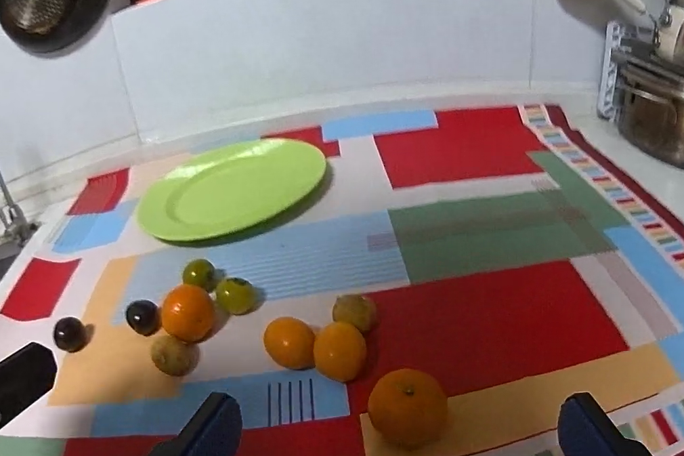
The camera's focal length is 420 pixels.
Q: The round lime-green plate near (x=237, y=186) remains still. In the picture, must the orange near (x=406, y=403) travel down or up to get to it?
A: up
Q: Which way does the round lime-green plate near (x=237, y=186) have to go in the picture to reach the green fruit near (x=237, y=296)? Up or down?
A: down
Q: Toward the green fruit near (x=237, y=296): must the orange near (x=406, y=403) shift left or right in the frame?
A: left
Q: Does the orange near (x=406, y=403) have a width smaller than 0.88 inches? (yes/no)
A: no
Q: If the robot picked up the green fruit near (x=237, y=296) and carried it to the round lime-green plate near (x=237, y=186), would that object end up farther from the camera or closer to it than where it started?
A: farther
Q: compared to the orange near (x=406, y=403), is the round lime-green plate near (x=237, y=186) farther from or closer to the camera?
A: farther
